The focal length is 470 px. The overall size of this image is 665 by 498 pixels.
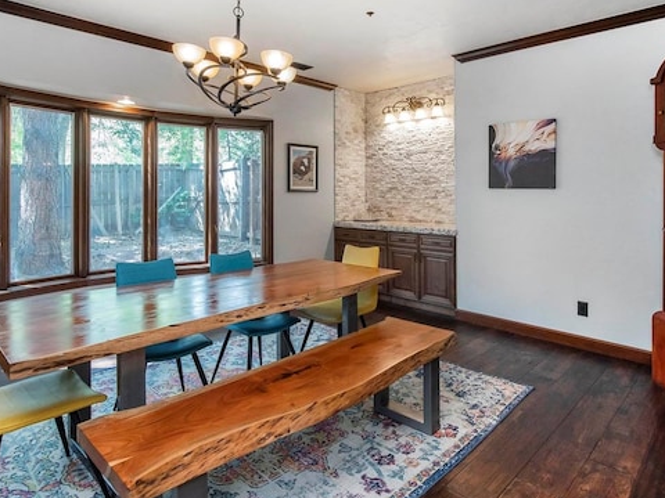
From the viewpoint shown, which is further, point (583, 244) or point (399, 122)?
point (399, 122)

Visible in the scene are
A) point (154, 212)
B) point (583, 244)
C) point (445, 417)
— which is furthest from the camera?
point (154, 212)

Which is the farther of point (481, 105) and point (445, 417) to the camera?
point (481, 105)

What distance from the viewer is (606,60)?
12.4ft

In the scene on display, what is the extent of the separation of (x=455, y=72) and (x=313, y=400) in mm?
3956

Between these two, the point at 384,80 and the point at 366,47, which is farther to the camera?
the point at 384,80

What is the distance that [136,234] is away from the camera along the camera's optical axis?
4754 mm

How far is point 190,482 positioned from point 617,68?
13.6 ft

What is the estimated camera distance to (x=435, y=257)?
5151mm

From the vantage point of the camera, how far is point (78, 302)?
2.50 metres

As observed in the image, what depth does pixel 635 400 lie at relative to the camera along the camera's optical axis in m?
3.04

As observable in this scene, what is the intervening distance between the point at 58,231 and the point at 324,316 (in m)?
2.60

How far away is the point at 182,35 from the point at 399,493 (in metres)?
4.03

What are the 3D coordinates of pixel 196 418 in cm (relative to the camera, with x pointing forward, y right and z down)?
(180, -52, 64)

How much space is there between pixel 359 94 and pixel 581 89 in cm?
307

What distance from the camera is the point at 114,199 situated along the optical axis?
15.1 feet

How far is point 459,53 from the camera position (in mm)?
4675

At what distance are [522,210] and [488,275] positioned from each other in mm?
733

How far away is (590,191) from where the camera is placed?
3937 mm

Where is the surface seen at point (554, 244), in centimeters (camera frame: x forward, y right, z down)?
(420, 199, -4)

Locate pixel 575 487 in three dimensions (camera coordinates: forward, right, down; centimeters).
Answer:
(215, 112, 110)

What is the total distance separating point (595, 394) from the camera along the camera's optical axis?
124 inches

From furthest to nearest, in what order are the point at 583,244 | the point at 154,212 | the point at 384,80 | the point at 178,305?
the point at 384,80 > the point at 154,212 > the point at 583,244 > the point at 178,305
